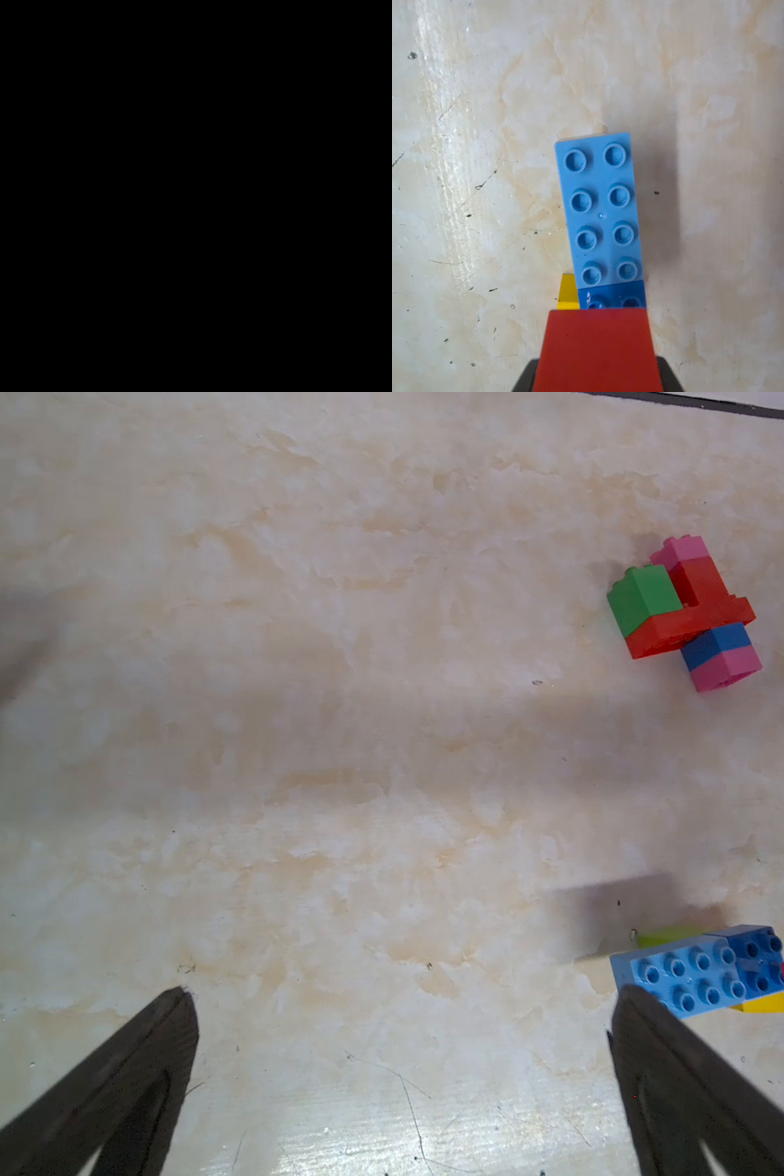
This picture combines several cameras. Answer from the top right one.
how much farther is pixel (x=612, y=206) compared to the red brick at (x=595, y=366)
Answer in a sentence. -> Seen from the camera, pixel (x=612, y=206) lies further off than the red brick at (x=595, y=366) by about 2.0 inches.
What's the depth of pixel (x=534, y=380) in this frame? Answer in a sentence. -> Relative to the camera, pixel (x=534, y=380) sits at a depth of 3.1 inches.
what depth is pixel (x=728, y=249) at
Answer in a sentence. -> In this image, the depth of pixel (x=728, y=249) is roughly 7.7 inches.
